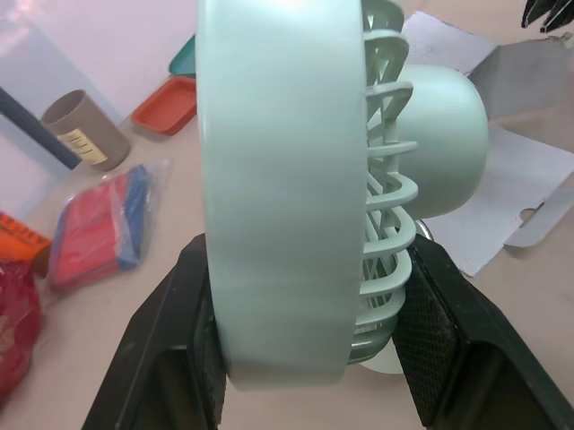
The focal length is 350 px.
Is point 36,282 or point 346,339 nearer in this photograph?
point 346,339

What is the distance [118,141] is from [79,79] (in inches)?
7.66

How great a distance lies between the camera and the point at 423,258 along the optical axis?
7.3cm

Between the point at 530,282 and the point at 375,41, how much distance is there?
0.24 m

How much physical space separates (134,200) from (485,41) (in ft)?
1.24

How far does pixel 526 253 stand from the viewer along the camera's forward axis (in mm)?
253

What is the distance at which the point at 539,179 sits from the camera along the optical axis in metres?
0.28

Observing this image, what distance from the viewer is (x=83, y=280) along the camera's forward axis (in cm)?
37.3

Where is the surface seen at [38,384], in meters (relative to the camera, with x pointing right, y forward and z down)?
(-0.237, 0.328, 0.163)

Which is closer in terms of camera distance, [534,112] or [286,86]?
[286,86]

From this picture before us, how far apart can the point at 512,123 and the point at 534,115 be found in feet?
0.07

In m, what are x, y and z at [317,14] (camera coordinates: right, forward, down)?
(0.005, 0.058, -0.033)

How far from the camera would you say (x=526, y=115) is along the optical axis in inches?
12.75

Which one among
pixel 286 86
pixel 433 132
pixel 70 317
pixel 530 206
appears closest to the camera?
pixel 286 86

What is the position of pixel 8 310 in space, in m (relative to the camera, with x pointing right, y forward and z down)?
(-0.304, 0.377, 0.106)

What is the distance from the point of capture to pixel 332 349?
0.212 ft

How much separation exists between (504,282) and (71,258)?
0.41m

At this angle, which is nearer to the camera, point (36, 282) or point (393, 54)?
point (393, 54)

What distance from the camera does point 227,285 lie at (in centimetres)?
5.8

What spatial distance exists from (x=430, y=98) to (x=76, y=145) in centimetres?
49.2

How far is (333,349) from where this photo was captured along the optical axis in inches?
2.55

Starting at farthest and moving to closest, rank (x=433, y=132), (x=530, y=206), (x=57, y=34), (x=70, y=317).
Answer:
(x=57, y=34), (x=70, y=317), (x=530, y=206), (x=433, y=132)

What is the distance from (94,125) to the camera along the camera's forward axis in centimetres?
46.9
